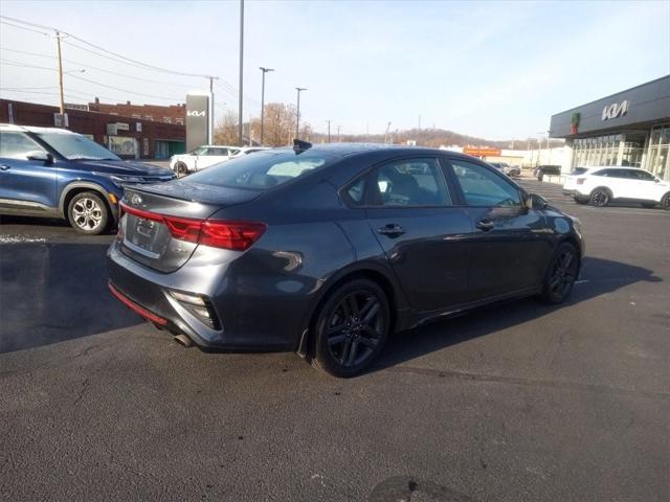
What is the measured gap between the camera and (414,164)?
401 cm

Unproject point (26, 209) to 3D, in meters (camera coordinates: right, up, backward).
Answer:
(-4.70, 0.63, -7.73)

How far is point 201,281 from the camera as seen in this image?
2.93 metres

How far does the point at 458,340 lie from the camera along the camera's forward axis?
14.2 ft

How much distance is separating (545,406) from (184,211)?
261 cm

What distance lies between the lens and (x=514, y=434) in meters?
2.97

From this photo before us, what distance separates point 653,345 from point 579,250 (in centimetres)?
141

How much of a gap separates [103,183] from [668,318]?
24.4 feet

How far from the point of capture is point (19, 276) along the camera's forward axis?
549 centimetres

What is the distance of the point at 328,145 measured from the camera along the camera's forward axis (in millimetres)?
4273

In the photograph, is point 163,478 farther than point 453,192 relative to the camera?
No

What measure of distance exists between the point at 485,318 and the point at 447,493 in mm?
2718

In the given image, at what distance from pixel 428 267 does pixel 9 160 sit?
6.97 m

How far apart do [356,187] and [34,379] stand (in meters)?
2.50

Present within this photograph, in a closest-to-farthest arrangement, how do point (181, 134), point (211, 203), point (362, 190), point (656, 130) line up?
1. point (211, 203)
2. point (362, 190)
3. point (656, 130)
4. point (181, 134)

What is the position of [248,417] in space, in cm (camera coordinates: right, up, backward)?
(-51, -99, -300)

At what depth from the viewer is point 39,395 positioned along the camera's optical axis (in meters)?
3.12

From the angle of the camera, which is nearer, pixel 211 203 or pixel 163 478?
pixel 163 478

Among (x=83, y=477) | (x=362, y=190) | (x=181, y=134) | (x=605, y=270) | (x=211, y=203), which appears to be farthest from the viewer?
(x=181, y=134)

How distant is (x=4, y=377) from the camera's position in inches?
131

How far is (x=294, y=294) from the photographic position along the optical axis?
3.10 meters

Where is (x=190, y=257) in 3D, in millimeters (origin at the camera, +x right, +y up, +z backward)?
(-859, -40, -3006)

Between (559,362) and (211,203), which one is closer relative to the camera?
(211,203)
